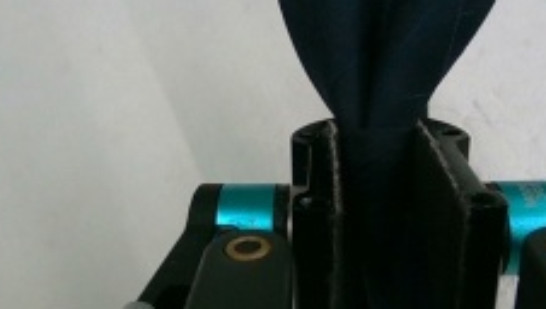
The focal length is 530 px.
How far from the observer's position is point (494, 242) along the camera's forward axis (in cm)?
7.6

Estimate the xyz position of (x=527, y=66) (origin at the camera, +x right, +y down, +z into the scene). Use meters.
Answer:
(0.109, -0.038, 0.214)

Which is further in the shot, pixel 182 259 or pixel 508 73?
pixel 508 73

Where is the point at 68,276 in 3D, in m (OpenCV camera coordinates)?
(-0.067, 0.040, 0.181)

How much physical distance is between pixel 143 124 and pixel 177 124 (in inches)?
0.51

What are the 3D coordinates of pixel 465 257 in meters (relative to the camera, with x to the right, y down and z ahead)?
(0.029, 0.016, 0.078)

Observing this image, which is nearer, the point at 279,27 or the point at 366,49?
the point at 366,49

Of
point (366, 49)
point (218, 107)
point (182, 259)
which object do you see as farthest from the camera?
point (218, 107)

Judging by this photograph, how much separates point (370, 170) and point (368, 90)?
0.055 ft

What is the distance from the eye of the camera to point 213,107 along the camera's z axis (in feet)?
0.684

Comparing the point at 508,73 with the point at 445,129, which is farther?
the point at 508,73

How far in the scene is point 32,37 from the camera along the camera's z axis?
0.747ft

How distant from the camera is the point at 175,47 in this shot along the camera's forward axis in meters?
0.223

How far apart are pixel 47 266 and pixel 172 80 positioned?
0.082 meters

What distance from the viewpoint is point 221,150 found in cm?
19.9

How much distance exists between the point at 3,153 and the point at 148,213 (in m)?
0.061

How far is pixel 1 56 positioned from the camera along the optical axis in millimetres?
223

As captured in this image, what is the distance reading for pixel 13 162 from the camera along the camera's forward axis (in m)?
0.201

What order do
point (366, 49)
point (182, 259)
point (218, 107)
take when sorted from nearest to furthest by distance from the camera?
point (182, 259) → point (366, 49) → point (218, 107)

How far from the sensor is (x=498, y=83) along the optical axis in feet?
0.688

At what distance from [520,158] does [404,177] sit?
4.18 inches

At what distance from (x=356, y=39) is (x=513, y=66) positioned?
146 mm

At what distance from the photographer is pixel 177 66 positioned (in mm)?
218
